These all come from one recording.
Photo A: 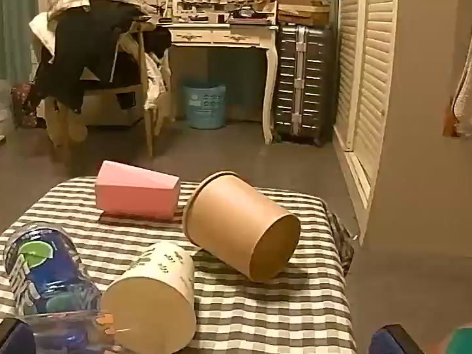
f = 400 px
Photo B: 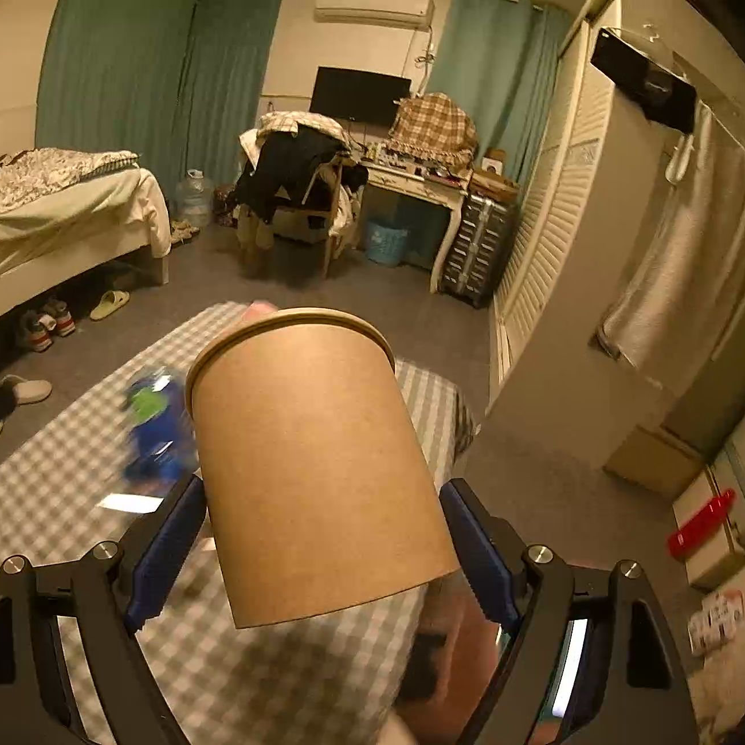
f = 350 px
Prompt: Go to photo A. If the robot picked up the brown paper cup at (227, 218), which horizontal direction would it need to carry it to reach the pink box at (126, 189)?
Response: left

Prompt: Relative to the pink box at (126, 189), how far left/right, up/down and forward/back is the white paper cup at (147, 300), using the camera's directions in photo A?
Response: right: 52 mm, down: 87 mm, back: 193 mm

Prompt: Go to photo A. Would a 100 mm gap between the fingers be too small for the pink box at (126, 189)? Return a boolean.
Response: false

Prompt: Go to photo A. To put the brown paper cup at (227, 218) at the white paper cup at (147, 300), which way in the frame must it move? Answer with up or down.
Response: down

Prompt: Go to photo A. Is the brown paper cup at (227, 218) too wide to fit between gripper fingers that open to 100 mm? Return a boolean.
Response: false

